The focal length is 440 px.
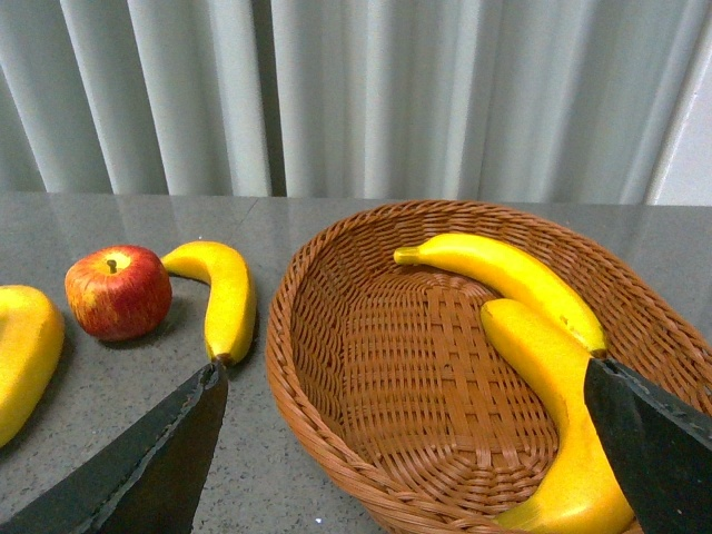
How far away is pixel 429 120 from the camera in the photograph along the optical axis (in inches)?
24.45

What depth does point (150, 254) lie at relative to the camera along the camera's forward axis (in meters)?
0.360

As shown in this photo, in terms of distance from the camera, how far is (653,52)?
1.771 feet

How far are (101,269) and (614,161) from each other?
25.14 inches

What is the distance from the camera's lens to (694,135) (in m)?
0.569

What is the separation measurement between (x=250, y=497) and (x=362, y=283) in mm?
205

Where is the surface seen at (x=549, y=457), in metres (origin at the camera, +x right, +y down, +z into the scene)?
(0.109, 0.105, 0.249)

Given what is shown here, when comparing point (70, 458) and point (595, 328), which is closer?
point (70, 458)

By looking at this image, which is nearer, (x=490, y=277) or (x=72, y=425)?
(x=72, y=425)

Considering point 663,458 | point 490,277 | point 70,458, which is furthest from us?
point 490,277

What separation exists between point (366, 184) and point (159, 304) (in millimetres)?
371

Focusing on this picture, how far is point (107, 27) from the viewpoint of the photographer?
0.555 meters

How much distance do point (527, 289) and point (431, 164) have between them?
35.1cm

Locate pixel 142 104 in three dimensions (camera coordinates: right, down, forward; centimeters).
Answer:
(-30.0, -23.6, 61.5)

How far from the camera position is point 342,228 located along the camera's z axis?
0.388 meters

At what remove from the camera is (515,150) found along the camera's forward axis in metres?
0.627

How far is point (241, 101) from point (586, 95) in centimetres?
45.4

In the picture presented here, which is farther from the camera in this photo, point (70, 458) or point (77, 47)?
point (77, 47)

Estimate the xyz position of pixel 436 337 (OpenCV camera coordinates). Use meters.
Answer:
(0.061, 0.050, 0.342)

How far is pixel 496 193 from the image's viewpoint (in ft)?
2.172

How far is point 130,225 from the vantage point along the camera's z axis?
0.550 meters

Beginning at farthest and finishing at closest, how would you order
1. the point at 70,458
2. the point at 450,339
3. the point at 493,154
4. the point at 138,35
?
the point at 493,154 > the point at 138,35 > the point at 450,339 > the point at 70,458

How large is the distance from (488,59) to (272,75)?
0.920 feet
